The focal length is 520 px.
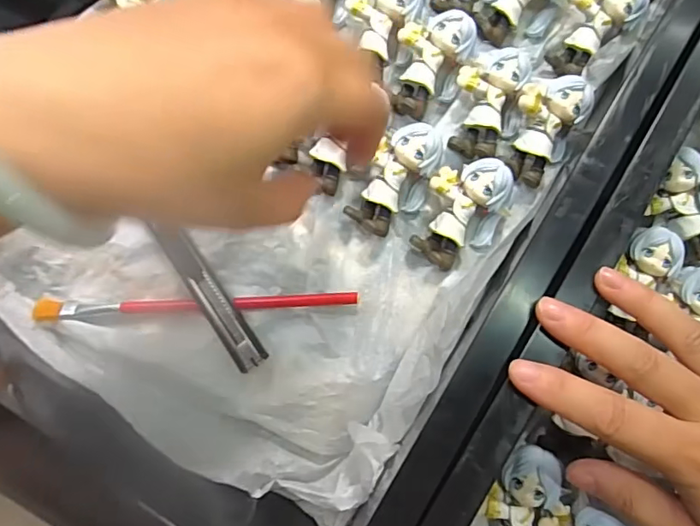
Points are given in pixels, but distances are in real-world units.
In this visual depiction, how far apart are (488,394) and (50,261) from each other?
0.241m

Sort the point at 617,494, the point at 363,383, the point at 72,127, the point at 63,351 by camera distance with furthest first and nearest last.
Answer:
the point at 63,351
the point at 363,383
the point at 617,494
the point at 72,127

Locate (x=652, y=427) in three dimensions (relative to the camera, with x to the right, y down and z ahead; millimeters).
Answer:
(111, 61, 176)

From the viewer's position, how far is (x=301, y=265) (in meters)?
0.288

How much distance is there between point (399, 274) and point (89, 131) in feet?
0.569

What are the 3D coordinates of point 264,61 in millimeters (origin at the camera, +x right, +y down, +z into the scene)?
(-23, -58, 155)

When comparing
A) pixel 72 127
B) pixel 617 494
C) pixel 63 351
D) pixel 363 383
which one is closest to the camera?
pixel 72 127

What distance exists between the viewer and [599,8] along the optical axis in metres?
0.263

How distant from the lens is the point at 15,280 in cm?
31.3

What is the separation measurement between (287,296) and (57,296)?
0.399 feet

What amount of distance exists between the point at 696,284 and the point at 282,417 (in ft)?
0.709

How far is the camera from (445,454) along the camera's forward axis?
0.202m

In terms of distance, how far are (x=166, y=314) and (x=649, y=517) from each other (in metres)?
0.247

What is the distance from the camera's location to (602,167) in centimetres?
21.3

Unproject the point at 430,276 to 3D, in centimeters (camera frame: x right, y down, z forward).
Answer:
(4.4, 0.7, 27.3)

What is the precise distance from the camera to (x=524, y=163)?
0.272 meters

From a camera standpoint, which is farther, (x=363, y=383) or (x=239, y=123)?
(x=363, y=383)

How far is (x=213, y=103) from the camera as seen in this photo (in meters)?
0.152

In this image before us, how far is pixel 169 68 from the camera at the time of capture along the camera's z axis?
14.8 cm

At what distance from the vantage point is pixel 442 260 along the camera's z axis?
264 millimetres

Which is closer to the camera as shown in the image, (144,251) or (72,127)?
(72,127)

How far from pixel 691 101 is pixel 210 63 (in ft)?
0.659

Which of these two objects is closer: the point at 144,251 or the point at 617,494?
the point at 617,494
